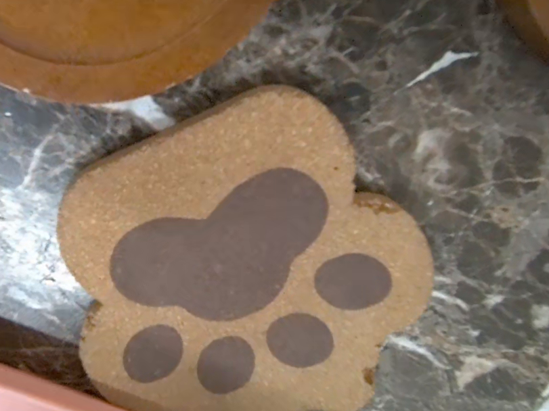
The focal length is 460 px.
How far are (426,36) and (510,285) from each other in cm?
8.9

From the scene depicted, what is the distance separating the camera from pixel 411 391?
19.4 centimetres

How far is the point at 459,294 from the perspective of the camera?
0.578 ft

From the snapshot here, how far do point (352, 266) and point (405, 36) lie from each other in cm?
6.4

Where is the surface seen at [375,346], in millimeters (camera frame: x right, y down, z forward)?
(32, 45, 172)

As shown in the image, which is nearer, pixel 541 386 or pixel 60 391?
pixel 60 391

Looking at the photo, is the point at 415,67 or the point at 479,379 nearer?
the point at 415,67

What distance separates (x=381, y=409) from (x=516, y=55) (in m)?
0.126

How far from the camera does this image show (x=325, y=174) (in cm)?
13.7

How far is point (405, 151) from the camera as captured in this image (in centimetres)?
14.7

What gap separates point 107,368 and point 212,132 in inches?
3.46

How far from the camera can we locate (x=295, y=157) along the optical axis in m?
0.133

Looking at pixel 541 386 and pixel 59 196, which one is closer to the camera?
pixel 59 196

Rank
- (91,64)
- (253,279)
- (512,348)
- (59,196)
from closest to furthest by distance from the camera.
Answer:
(91,64)
(59,196)
(253,279)
(512,348)

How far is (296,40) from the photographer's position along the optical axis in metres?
0.125

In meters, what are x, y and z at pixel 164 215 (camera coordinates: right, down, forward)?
(-0.033, 0.003, 0.132)

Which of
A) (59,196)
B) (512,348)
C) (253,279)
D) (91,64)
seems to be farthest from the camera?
(512,348)

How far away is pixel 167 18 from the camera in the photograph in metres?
0.106

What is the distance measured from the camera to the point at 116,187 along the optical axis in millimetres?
125

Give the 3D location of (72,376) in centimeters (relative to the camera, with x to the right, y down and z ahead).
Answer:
(-7.5, 6.0, 15.9)

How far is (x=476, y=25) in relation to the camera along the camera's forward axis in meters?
0.135

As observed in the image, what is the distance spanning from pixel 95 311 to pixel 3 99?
0.070 metres
